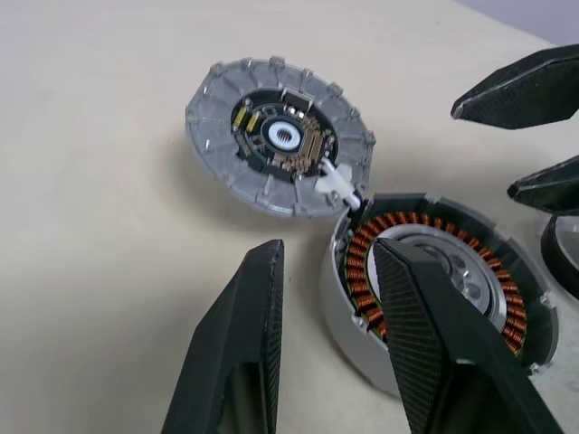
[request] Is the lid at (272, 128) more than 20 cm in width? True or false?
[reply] False
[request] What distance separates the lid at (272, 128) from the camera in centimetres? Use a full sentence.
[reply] The lid at (272, 128) lies at roughly 17.0 cm from the camera.
